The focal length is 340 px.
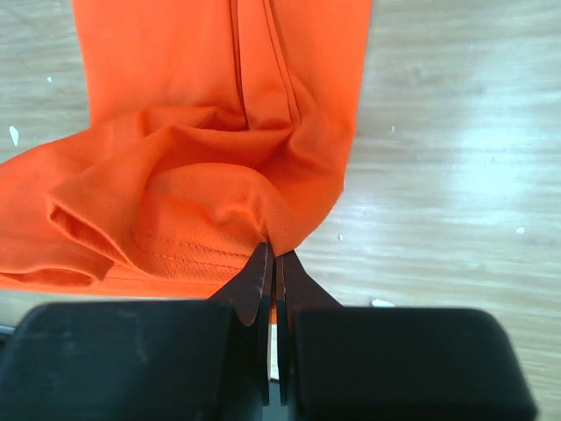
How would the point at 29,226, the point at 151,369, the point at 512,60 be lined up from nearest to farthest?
1. the point at 151,369
2. the point at 29,226
3. the point at 512,60

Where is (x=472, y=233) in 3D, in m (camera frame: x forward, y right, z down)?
(0.220, 0.124, 0.015)

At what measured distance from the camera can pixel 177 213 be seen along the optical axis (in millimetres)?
146

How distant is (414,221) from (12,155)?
35.0 cm

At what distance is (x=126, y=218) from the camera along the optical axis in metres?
0.137

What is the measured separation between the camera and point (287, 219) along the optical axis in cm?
13.9

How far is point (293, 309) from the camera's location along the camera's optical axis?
0.252ft

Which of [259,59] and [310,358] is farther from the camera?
[259,59]

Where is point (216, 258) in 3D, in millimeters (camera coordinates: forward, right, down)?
(145, -28, 20)

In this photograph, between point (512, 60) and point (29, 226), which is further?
point (512, 60)

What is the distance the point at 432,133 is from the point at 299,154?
82 millimetres

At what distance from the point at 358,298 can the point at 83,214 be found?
199mm

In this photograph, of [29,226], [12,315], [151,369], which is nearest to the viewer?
[151,369]

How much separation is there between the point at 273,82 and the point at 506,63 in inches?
5.16

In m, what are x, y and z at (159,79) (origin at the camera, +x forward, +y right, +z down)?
(0.241, -0.086, -0.092)

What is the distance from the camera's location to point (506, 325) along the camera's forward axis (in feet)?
0.769

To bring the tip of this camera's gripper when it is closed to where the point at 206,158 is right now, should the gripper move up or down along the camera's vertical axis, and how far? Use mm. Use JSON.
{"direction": "up", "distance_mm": 46}

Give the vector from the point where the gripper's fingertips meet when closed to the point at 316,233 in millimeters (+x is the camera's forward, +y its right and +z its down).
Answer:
(103, 28, -1)

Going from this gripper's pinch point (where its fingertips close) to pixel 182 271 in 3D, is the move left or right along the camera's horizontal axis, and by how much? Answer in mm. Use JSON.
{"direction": "left", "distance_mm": 39}

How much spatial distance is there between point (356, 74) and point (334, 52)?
0.061 feet

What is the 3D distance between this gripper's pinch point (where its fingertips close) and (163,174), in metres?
0.061

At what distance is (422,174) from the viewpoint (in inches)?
8.55

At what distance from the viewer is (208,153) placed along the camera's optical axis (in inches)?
7.44

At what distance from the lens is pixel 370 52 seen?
0.664 ft

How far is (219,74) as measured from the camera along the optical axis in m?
0.223

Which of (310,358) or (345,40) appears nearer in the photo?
(310,358)

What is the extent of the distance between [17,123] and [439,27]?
1.109ft
